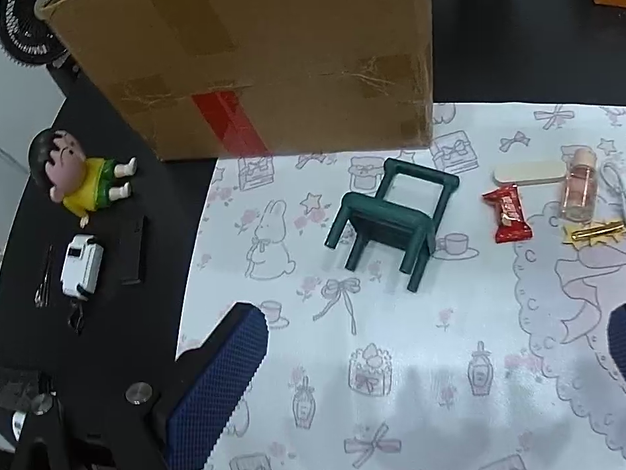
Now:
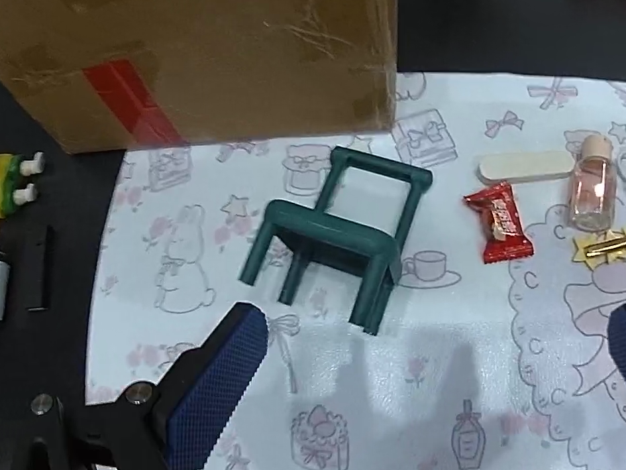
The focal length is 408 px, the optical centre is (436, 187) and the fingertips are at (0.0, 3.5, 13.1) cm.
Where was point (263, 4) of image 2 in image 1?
[337, 59]
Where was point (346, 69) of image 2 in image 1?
[396, 103]
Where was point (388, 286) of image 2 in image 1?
[426, 256]
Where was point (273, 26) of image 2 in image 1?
[344, 73]
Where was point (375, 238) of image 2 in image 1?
[418, 216]
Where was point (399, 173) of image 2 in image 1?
[435, 177]
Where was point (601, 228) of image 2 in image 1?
[585, 218]
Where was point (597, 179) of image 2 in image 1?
[583, 182]
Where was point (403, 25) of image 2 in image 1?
[438, 62]
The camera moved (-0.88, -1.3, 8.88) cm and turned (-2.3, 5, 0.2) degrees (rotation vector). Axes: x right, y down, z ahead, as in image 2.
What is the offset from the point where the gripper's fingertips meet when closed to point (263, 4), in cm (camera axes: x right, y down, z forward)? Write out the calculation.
Match in image 1: (337, 59)
Lens distortion: too large to triangulate
Depth by eye ≈ 14.8 cm
Right of the camera ≈ -7.3 cm
Down from the camera ≈ -7.7 cm
Offset = (right, down, depth) − fingertips = (-7.3, -7.7, 14.8) − (0.0, 3.5, 13.1) = (-7.3, -11.2, 1.7) cm
Between the fingers? no
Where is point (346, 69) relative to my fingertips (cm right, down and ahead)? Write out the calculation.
Match in image 1: (396, 103)
Lens distortion: too large to triangulate
Depth by eye ≈ 19.7 cm
Right of the camera ≈ -4.6 cm
Down from the camera ≈ -5.9 cm
Offset = (right, down, depth) − fingertips = (-4.6, -5.9, 19.7) − (0.0, 3.5, 13.1) = (-4.6, -9.4, 6.6) cm
Between the fingers? no
